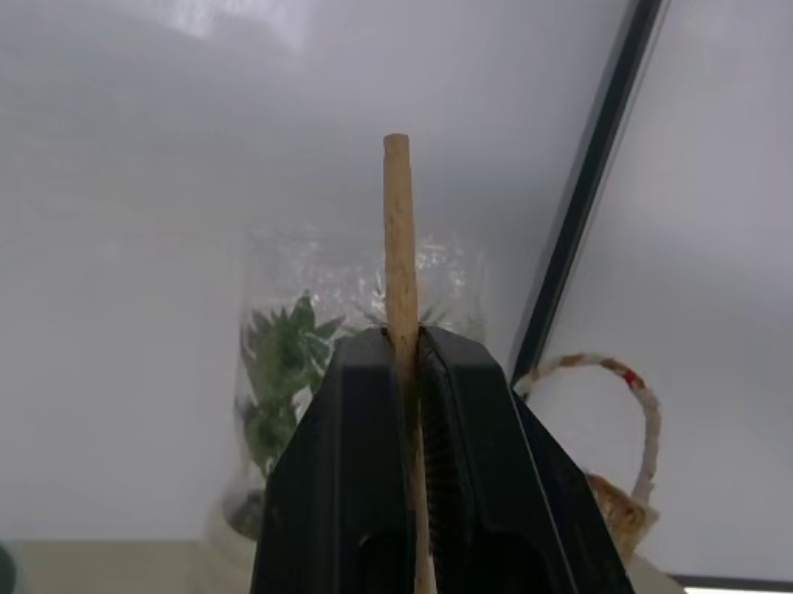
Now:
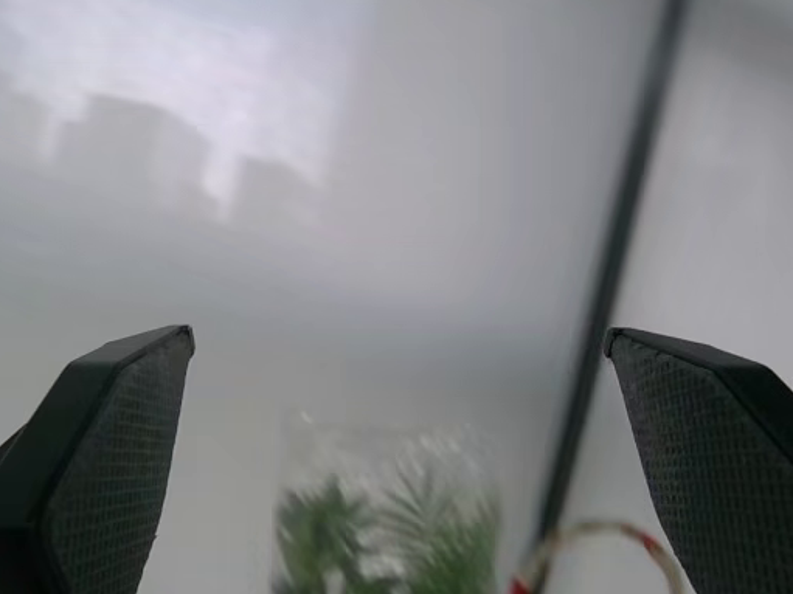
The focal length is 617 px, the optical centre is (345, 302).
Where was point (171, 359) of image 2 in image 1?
on the gripper
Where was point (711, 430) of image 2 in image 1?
on the gripper
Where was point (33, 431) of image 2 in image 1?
on the gripper
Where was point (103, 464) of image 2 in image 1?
on the gripper
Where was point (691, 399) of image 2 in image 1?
on the gripper
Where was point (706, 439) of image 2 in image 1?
on the gripper
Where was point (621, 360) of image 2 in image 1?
on the gripper
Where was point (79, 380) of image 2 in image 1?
on the gripper
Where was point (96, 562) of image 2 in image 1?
on the gripper
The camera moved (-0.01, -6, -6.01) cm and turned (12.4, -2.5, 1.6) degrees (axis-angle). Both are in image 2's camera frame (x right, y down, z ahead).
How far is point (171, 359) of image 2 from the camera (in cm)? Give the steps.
Match in image 1: it moves with the camera, so can't triangulate
Depth ≈ 9.4 cm
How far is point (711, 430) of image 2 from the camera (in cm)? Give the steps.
Match in image 1: it moves with the camera, so can't triangulate
Depth ≈ 7.7 cm
